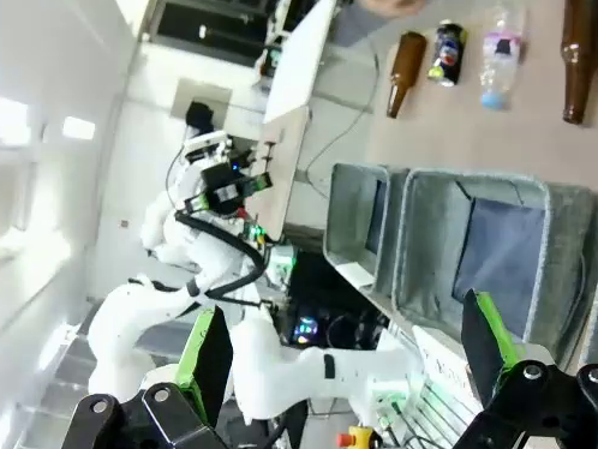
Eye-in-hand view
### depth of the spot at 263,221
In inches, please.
Depth: 88.6 in.

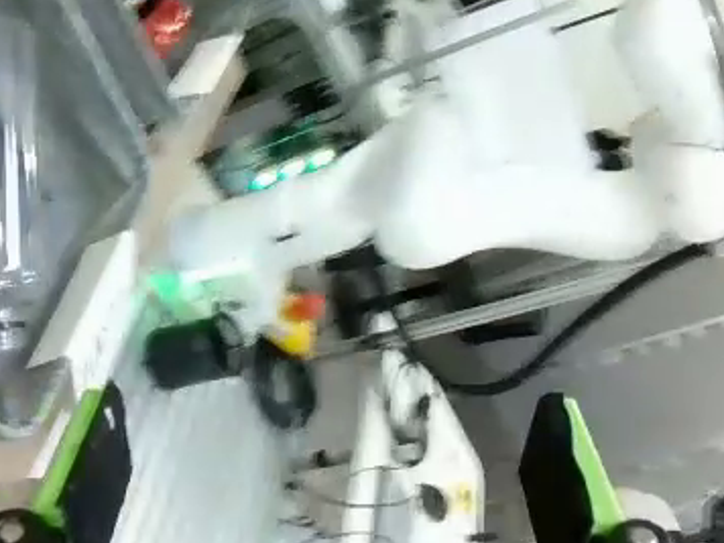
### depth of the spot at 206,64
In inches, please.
Depth: 29.1 in.

